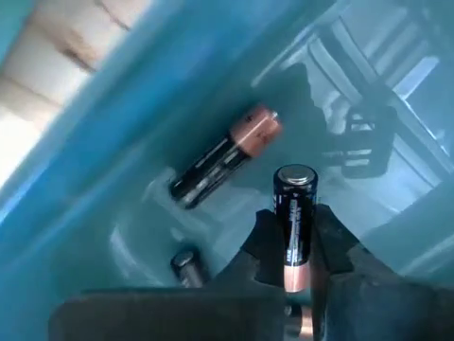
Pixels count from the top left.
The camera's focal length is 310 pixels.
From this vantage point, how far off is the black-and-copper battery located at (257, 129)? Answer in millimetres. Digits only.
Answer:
105
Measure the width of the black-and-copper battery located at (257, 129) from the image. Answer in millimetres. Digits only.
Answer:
12
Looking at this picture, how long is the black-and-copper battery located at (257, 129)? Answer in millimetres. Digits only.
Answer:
49
